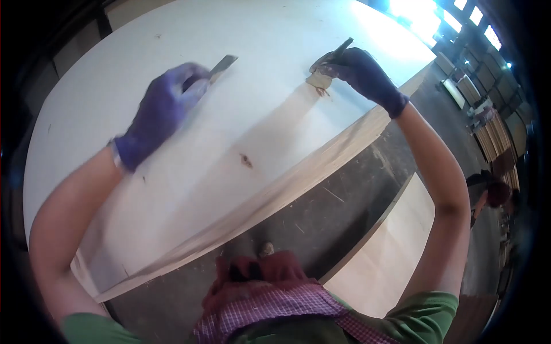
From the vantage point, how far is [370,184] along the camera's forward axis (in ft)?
5.19

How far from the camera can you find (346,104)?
0.27 meters

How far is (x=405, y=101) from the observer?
180 millimetres

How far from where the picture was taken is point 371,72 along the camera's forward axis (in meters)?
0.20

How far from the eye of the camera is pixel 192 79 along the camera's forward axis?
19.9 centimetres

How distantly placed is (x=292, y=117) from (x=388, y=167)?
191.8 cm

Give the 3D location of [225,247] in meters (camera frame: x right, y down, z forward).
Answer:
(-0.352, 0.644, 1.275)

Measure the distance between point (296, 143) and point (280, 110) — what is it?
0.194 feet

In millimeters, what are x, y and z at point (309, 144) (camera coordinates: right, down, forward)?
(54, -30, 234)

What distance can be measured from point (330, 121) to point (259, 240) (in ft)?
4.21

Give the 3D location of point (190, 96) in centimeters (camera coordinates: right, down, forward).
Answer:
(-9.8, -8.8, 19.1)

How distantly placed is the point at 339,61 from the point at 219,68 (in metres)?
0.18

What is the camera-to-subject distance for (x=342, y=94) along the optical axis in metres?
0.28

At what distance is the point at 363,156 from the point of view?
1.68 metres

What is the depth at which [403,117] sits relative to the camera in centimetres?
18.8

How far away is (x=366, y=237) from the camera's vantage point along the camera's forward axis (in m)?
1.17

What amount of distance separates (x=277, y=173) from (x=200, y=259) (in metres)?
1.36

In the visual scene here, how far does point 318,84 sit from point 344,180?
1.45m
